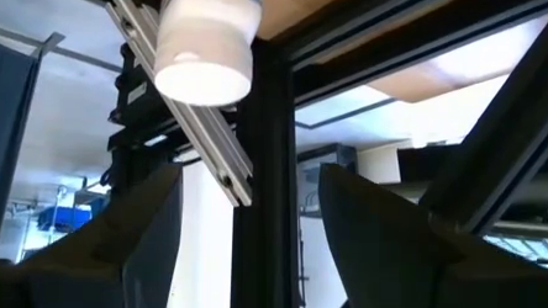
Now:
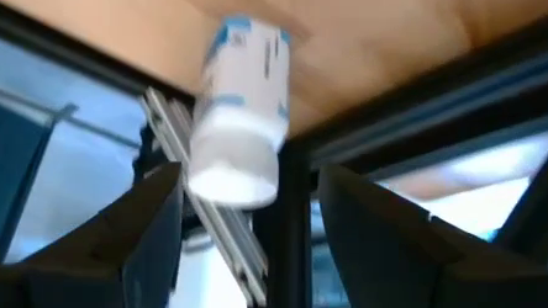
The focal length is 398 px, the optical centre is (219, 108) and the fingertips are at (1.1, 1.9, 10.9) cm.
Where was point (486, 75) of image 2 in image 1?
out of view
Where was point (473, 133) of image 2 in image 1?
[465, 22]
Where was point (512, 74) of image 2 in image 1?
out of view
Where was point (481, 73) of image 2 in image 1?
out of view
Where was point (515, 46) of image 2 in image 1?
out of view
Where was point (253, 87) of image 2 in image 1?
out of view
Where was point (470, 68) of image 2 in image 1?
out of view
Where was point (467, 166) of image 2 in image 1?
[455, 62]
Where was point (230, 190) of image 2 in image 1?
[201, 87]
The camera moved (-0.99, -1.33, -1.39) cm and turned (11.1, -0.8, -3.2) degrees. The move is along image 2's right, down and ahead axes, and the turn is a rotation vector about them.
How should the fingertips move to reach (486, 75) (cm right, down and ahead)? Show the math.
In image 1: out of view, so can't triangulate
Depth: about 19.0 cm
Right of the camera: about 12.9 cm
Down from the camera: about -1.6 cm
Offset = (right, down, depth) - fingertips = (12.9, -1.6, 19.0) - (1.1, 1.9, 10.9) = (11.8, -3.5, 8.1) cm
If I closed now, would that point be between the fingertips? no
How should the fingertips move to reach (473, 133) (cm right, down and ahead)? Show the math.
In image 1: (465, 22)
Lens distortion: small, but there's too little parallax to triangulate reliably
Depth: about 22.9 cm
Right of the camera: about 14.8 cm
Down from the camera: about 1.5 cm
Offset = (right, down, depth) - fingertips = (14.8, 1.5, 22.9) - (1.1, 1.9, 10.9) = (13.7, -0.4, 12.0) cm
If I closed now, would that point be between the fingertips? no
